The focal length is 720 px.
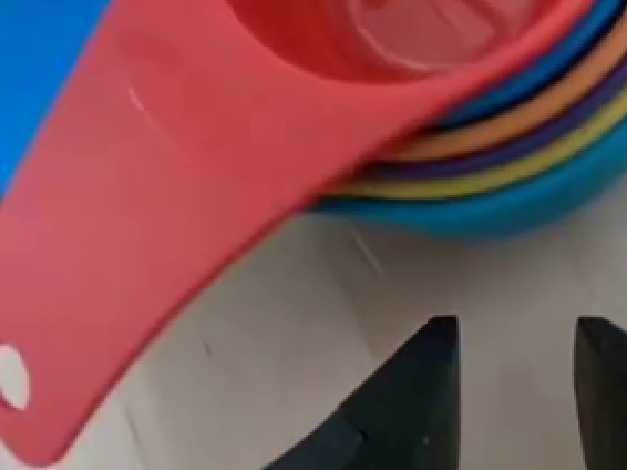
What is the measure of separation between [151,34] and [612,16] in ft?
0.200

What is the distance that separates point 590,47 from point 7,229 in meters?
0.088

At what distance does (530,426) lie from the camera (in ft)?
0.453

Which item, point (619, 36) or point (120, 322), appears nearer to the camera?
point (619, 36)

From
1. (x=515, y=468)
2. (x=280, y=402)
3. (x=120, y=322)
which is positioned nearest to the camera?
(x=120, y=322)

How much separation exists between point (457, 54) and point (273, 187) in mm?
35

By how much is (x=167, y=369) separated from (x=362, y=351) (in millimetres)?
47

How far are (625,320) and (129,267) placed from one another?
0.092 meters

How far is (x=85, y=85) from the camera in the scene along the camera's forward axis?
0.107m

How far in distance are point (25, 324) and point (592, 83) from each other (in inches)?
3.44

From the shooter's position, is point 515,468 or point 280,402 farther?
point 280,402

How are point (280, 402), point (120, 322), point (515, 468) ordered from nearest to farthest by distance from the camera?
point (120, 322) → point (515, 468) → point (280, 402)

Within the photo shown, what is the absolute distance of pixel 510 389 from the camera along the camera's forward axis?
5.54 inches

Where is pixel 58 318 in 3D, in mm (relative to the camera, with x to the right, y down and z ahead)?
(-35, 12, 111)

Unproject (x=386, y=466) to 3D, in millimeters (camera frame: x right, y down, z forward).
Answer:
(6, 20, 61)

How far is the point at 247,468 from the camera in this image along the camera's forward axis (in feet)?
0.530

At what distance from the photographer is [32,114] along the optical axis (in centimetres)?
11.8

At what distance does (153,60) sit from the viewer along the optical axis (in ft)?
0.331

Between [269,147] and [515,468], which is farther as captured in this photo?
[515,468]

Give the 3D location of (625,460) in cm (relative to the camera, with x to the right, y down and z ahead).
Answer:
(3.7, 2.7, 7.9)

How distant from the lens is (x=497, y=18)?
10.1 cm

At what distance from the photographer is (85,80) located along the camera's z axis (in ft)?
0.351

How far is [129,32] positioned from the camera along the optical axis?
0.103 meters
